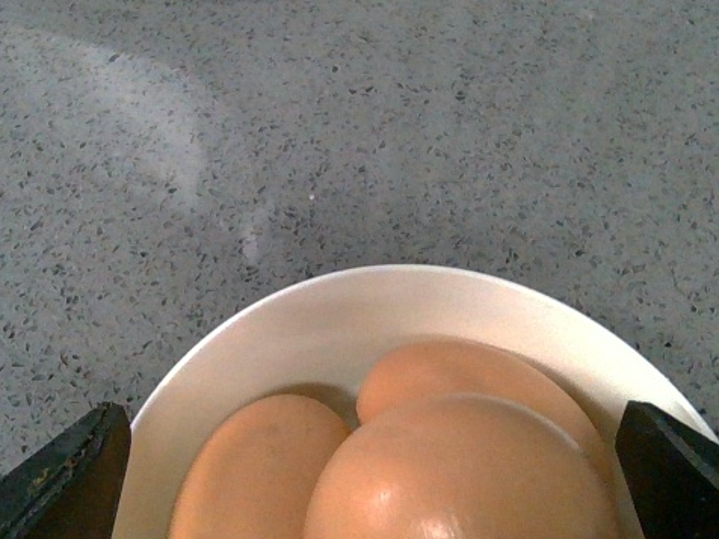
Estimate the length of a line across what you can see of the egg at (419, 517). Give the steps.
Physical span ≈ 4.8 cm
Endpoints: (307, 517), (615, 517)
Span in pixels = 615 − 307 = 308 px
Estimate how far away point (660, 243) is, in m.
0.19
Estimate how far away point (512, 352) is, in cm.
12.5
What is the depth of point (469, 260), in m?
0.19
